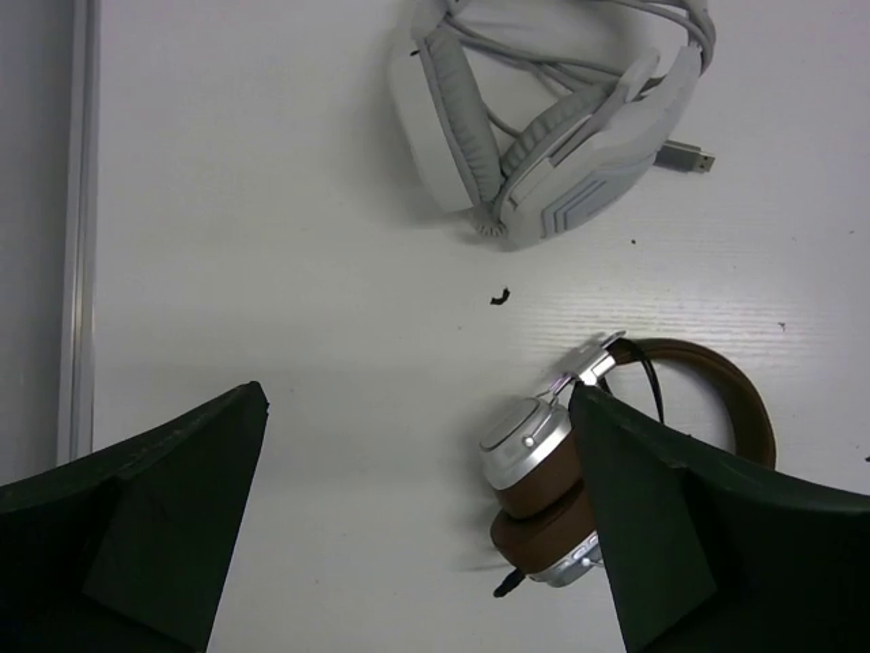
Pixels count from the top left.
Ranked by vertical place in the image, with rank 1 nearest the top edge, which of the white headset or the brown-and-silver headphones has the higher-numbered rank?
the brown-and-silver headphones
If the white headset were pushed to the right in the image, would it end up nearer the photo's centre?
no
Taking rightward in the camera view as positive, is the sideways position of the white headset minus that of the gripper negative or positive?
positive
